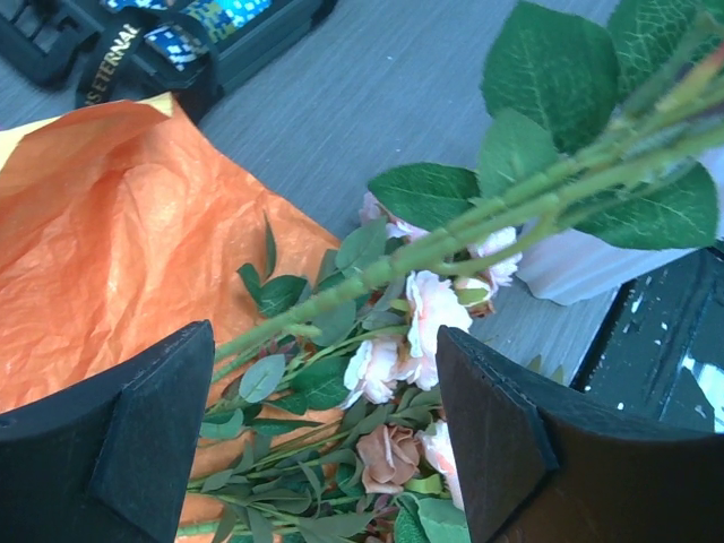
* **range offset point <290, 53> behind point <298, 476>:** 13.5 cm
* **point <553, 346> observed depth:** 40.8 cm
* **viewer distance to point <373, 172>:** 43.2 cm
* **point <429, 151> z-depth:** 44.9 cm
